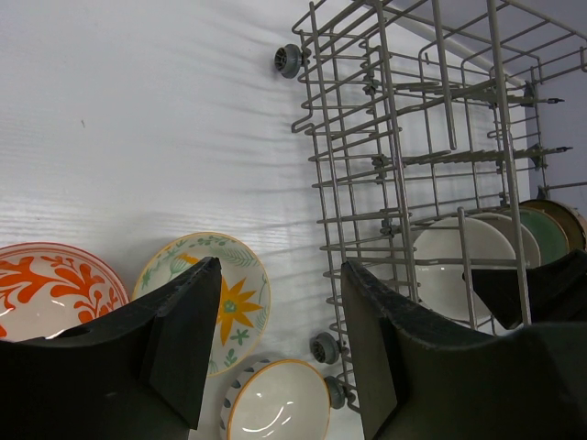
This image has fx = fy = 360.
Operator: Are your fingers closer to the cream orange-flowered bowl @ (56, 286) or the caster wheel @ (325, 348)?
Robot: The cream orange-flowered bowl.
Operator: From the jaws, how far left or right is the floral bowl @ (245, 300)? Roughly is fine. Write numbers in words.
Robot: Four centimetres left.
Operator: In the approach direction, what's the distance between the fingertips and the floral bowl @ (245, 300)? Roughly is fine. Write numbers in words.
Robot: Eight centimetres.
